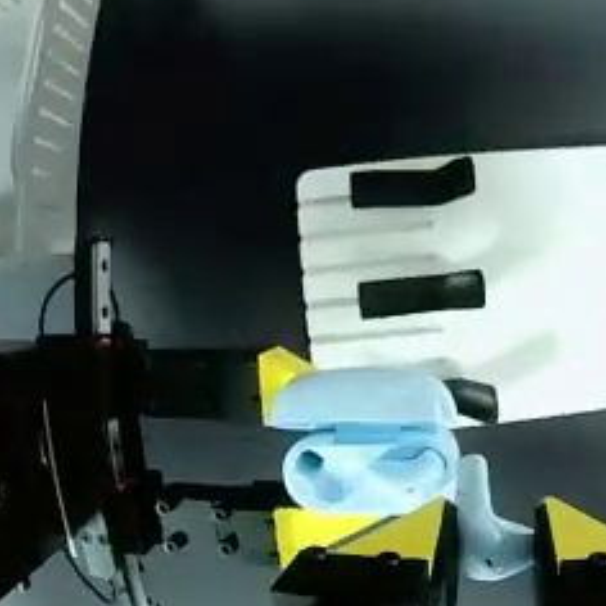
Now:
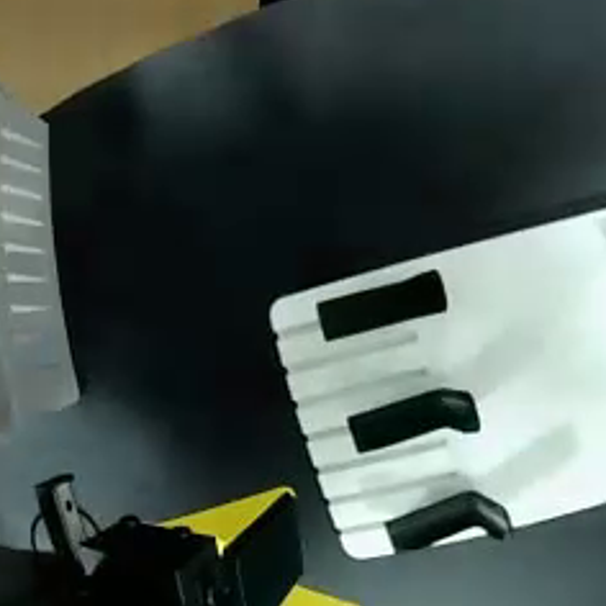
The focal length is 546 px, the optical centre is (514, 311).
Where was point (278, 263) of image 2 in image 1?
[305, 144]
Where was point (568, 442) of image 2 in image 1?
[550, 350]
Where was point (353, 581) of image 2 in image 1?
hidden
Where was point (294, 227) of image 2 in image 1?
[333, 111]
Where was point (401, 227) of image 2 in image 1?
[425, 131]
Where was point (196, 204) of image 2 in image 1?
[241, 77]
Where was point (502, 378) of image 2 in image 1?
[503, 275]
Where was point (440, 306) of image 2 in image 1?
[467, 191]
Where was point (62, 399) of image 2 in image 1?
[60, 243]
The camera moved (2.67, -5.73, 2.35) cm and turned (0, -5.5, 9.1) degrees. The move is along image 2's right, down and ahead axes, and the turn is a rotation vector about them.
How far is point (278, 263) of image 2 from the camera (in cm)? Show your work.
Match in image 1: (305, 144)
Lens distortion: too large to triangulate
Depth by eye ≈ 29.2 cm
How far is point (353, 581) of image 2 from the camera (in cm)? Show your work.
Match in image 1: hidden, so can't triangulate
Depth by eye ≈ 29.6 cm
